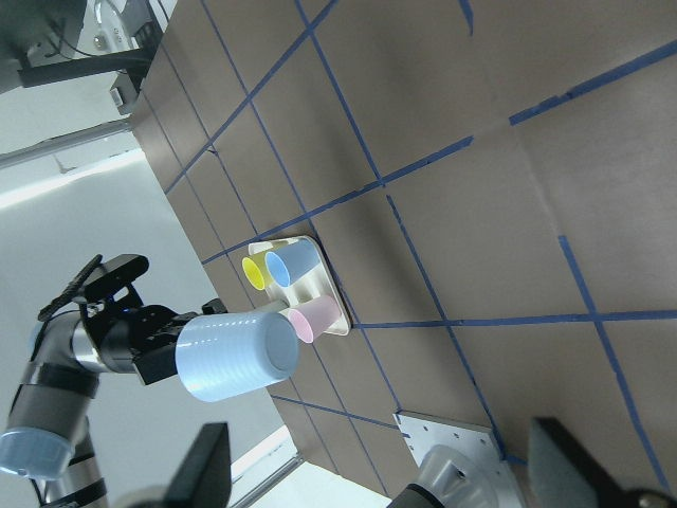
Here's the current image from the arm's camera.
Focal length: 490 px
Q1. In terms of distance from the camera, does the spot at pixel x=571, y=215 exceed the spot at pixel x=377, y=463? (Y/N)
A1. N

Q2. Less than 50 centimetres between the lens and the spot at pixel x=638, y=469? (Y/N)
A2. N

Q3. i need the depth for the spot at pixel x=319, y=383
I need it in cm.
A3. 122.9 centimetres

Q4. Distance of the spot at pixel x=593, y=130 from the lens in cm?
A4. 46.3 centimetres

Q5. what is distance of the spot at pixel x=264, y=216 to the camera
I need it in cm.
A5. 106.1 centimetres

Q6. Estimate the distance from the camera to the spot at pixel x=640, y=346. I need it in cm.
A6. 52.3 centimetres

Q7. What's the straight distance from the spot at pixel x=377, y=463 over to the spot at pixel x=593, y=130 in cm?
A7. 96.0 centimetres

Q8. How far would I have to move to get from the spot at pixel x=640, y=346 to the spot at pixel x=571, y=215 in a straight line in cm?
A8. 15.9 centimetres

